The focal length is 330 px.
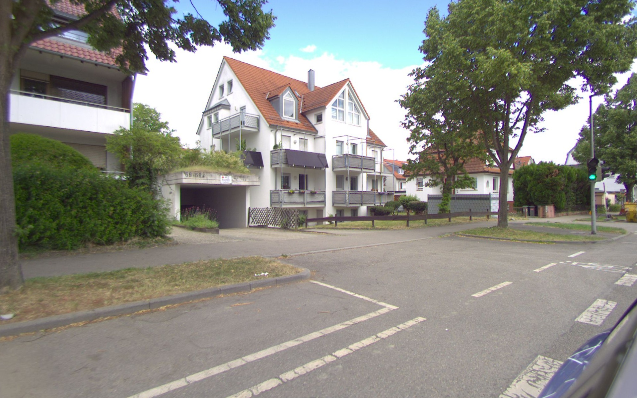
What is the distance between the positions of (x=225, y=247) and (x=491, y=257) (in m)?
6.94

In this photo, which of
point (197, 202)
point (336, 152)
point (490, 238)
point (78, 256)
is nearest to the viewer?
point (78, 256)

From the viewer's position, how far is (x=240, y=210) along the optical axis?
18390mm

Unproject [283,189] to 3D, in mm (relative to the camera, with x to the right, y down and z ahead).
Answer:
(-2093, -378, 22745)

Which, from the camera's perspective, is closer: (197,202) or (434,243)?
(434,243)

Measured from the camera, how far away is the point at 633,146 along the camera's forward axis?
30740mm

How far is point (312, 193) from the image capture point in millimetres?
24569

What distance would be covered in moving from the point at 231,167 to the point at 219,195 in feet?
13.0

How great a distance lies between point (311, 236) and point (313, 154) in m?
13.1

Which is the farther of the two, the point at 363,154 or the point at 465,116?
the point at 363,154

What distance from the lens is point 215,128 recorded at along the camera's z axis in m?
26.3

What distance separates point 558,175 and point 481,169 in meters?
6.68

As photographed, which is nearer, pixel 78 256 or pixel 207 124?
pixel 78 256

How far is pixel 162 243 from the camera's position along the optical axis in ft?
27.6

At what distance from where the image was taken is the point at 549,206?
28.1 metres

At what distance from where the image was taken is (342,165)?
83.2ft

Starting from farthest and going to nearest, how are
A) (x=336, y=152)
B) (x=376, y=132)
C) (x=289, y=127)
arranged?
(x=376, y=132) → (x=336, y=152) → (x=289, y=127)

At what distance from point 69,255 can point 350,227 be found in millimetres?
12397

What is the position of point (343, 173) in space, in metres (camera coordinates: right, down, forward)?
(2.38, -1.71, 26.94)

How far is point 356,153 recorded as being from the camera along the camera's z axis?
25.6 m

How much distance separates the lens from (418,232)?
1390 cm

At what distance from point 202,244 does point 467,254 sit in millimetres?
7139

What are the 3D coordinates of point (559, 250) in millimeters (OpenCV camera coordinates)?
(7479, 1609, 10038)
